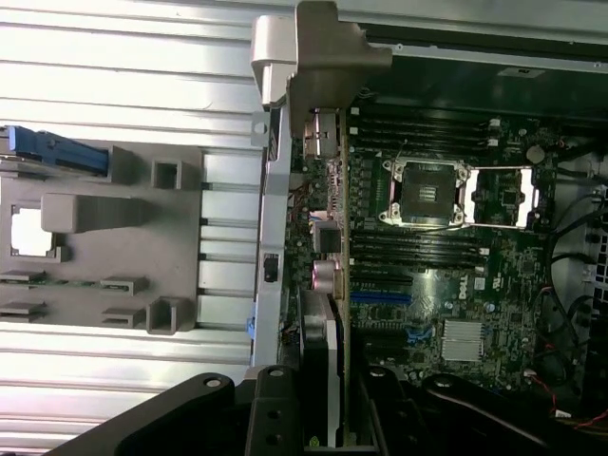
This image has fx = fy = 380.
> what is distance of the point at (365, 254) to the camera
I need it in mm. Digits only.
402
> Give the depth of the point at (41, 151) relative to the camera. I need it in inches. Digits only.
10.8
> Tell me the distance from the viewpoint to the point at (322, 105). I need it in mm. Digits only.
126
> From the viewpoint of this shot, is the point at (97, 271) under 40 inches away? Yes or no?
Yes.
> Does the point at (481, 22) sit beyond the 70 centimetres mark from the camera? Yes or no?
No.
